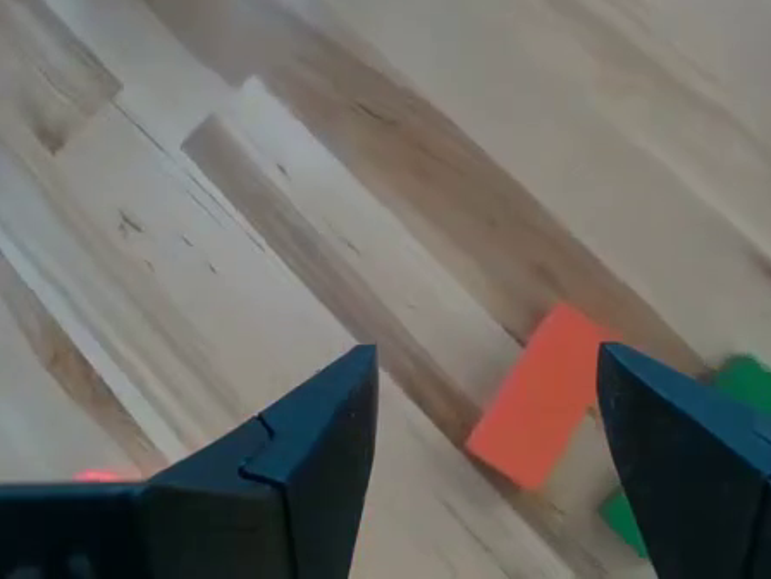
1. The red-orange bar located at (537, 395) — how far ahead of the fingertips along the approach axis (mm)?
72 mm
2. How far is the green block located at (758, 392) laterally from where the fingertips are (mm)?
right 98 mm
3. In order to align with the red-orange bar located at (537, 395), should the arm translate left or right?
right
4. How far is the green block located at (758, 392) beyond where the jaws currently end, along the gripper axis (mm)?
68 mm
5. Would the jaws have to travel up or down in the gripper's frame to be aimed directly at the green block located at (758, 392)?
down
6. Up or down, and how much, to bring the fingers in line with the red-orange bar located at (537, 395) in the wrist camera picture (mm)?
down 55 mm
